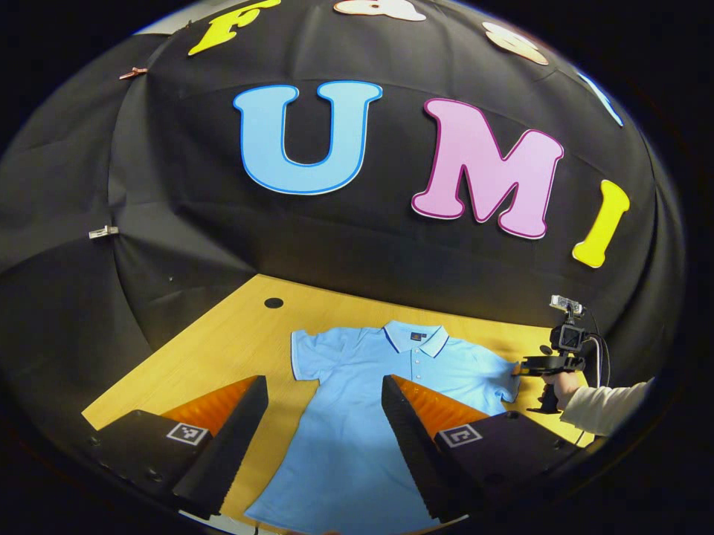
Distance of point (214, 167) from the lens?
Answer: 19 in
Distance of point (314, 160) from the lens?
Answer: 18 in
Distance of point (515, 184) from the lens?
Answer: 16 in
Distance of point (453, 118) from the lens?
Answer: 14 in
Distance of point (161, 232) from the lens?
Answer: 21 in
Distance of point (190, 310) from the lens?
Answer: 26 in
